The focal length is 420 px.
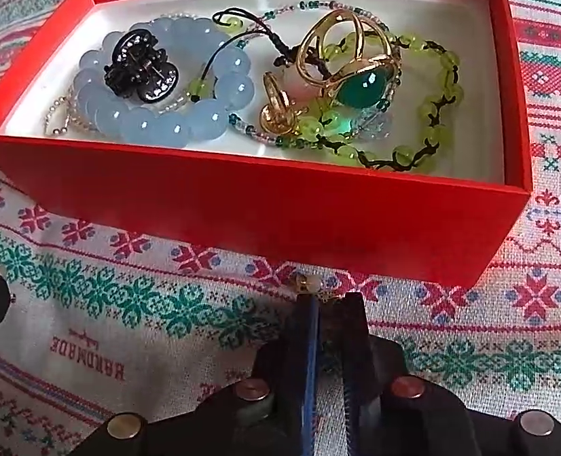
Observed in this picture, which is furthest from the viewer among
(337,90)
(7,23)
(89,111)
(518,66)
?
(7,23)

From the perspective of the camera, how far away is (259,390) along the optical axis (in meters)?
0.082

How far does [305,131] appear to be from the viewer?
0.112m

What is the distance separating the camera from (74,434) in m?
0.124

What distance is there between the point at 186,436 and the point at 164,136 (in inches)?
3.23

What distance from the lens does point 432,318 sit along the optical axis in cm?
11.6

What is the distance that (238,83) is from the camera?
11.9 cm

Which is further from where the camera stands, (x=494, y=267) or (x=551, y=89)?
(x=551, y=89)

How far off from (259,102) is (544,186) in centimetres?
10.2

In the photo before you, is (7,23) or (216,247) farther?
(7,23)

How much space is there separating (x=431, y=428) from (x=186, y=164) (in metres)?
0.076

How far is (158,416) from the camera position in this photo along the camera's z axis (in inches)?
4.60

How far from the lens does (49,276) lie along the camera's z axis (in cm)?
15.4

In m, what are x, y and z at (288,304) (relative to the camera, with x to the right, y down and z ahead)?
(0.002, 0.023, 0.127)

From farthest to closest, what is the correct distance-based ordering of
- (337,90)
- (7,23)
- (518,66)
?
1. (7,23)
2. (337,90)
3. (518,66)

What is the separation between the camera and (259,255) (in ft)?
0.451

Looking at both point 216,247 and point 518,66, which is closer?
point 518,66

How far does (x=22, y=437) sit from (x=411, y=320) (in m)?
0.150

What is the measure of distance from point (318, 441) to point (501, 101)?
106 millimetres

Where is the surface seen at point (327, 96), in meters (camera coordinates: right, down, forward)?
(0.013, -0.037, 0.112)

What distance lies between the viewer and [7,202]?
167mm

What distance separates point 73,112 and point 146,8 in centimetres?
5.8

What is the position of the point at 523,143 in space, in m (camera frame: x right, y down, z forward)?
(0.050, -0.017, 0.075)
